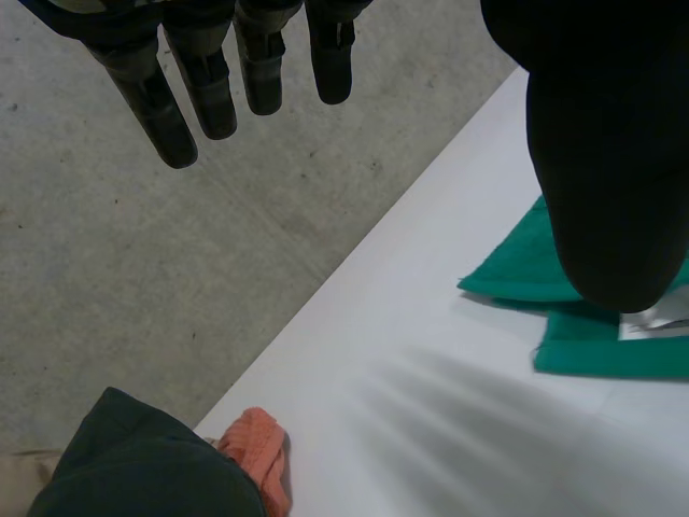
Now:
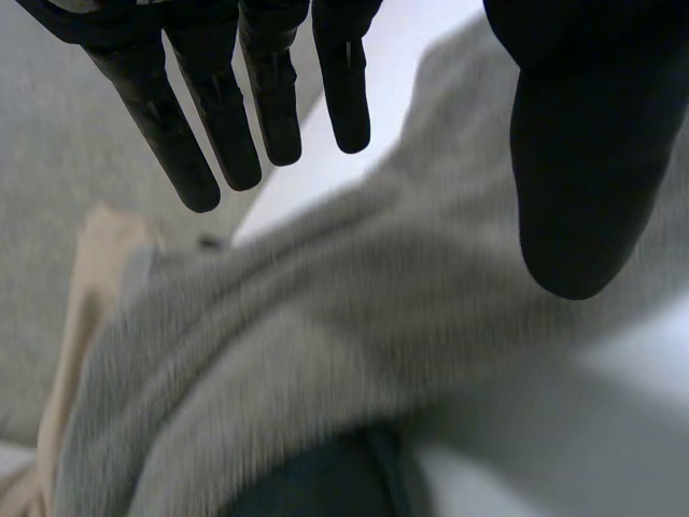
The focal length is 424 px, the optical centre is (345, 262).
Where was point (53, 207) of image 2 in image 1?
[101, 304]
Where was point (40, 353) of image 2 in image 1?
[48, 443]
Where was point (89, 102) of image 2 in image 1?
[157, 217]
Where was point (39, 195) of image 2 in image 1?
[92, 292]
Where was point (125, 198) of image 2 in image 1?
[166, 304]
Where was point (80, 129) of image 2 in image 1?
[143, 239]
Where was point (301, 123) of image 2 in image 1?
[346, 254]
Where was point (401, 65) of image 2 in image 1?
[440, 223]
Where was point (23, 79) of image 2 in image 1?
[109, 194]
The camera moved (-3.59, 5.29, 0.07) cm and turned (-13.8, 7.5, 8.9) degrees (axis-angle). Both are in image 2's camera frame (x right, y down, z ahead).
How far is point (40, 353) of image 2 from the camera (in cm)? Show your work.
Match in image 1: (48, 443)
Lens distortion: small
Corrected for the turn = (48, 443) rotated by (13.8, -7.5, -8.9) degrees = (13, 391)
Parallax in y = 391 − 353 = 38 px
Pixels from centre = 391 − 262 = 129 px
Depth = (focal length × move down − pixels from centre × move ahead) ÷ parallax = (424 × 5.29 − 129 × 0.07) ÷ 38 = (2242.96 − 9.03) ÷ 38 = 2233.93 ÷ 38 = 58.8 cm
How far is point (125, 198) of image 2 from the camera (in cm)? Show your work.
Match in image 1: (166, 304)
Lens distortion: small
Corrected for the turn = (166, 304) rotated by (13.8, -7.5, -8.9) degrees = (98, 235)
Parallax in y = 235 − 198 = 37 px
Pixels from centre = 235 − 262 = -27 px
Depth = (focal length × move down − pixels from centre × move ahead) ÷ parallax = (424 × 5.29 − (-27) × 0.07) ÷ 37 = (2242.96 − (-1.89)) ÷ 37 = 2244.85 ÷ 37 = 60.7 cm
